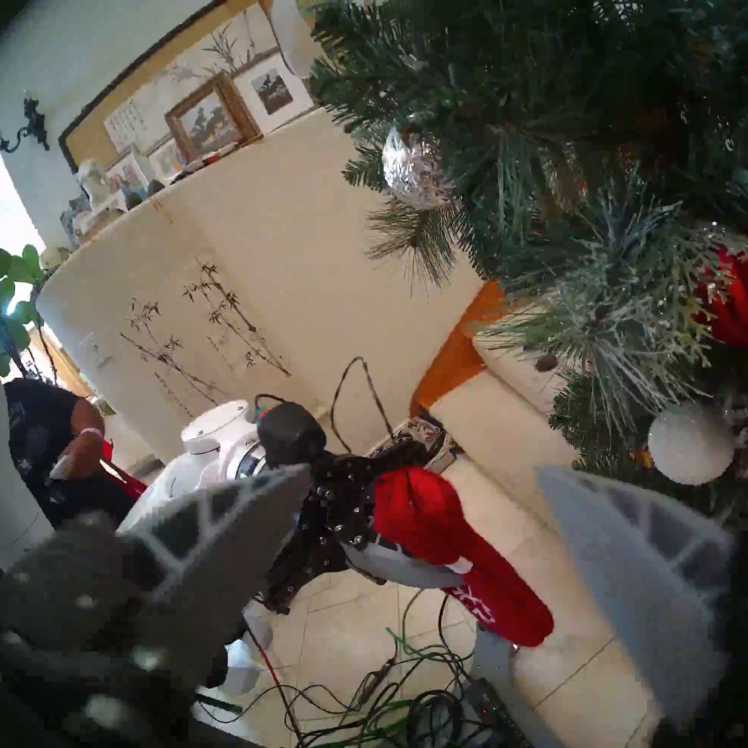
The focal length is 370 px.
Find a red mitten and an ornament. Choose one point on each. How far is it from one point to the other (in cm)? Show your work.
Red mitten: pixel (417, 512), depth ≈ 14.8 cm
Ornament: pixel (414, 177), depth ≈ 27.2 cm
Gap across the image ≈ 20.6 cm
Depth gap = 27.2 - 14.8 = 12.4 cm
Total distance = √(gap across the image² + depth gap²) = √(20.6² + 12.4²) = 24.0 cm
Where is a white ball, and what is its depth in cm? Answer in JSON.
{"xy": [689, 440], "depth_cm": 25.9}
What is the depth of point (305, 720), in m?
0.951
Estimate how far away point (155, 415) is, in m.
1.402
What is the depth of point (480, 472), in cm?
155.2
